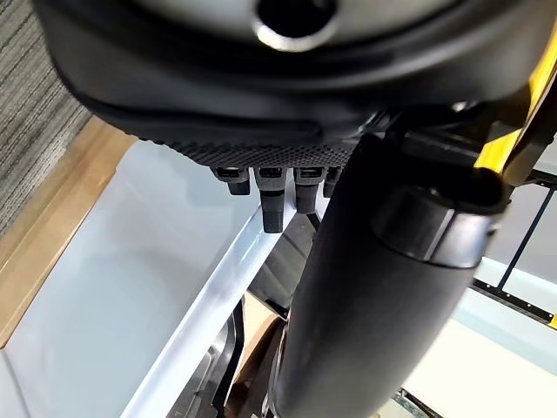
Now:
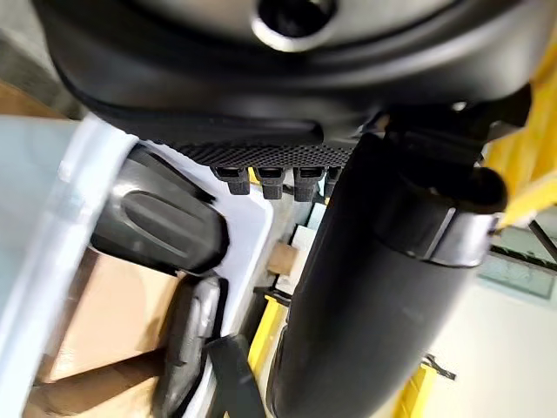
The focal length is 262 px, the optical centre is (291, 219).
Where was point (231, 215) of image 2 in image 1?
hidden
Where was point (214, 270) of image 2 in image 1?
hidden
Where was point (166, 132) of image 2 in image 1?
on the gripper
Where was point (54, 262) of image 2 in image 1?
[228, 297]
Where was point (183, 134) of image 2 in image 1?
on the gripper
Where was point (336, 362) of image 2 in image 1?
on the gripper
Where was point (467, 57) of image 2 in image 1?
on the gripper
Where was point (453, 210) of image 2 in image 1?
on the gripper
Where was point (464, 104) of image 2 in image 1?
on the gripper
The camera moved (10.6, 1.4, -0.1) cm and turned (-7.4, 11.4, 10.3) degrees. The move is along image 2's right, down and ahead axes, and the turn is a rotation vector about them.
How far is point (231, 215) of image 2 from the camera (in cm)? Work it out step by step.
In image 1: hidden, so can't triangulate
Estimated depth ≈ 52.8 cm
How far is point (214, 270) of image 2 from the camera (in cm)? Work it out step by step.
In image 1: hidden, so can't triangulate
Estimated depth ≈ 54.7 cm
